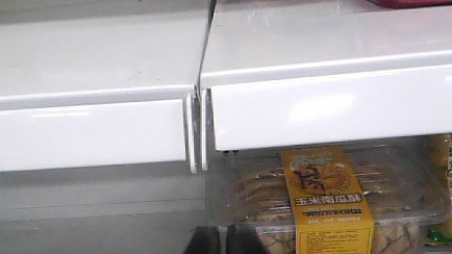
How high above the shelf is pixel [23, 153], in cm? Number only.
28.1

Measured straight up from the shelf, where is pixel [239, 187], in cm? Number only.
8.6

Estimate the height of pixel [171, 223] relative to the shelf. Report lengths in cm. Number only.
0.0

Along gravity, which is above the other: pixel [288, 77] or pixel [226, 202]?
pixel [288, 77]

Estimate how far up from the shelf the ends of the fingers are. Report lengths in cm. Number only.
31.1

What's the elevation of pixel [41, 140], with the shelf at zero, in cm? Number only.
28.7

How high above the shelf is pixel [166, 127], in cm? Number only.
28.8

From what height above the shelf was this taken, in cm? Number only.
39.3

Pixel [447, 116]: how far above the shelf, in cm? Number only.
29.0

